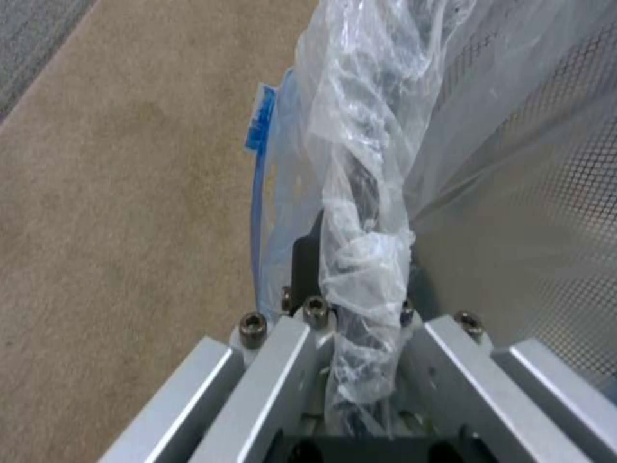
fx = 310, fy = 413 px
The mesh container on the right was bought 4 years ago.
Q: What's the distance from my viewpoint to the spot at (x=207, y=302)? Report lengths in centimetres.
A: 44
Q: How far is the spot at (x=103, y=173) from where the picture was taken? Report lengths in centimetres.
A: 48
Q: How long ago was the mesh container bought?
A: 4 years ago
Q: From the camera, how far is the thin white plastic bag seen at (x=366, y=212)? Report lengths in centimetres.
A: 10
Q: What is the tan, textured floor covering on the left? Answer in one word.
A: Carpet
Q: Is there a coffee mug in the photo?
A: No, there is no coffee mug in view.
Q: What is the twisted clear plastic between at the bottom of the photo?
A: The twisted clear plastic is between the silver metal jaws of the gripper.
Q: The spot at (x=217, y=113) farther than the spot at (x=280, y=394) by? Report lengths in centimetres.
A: 48
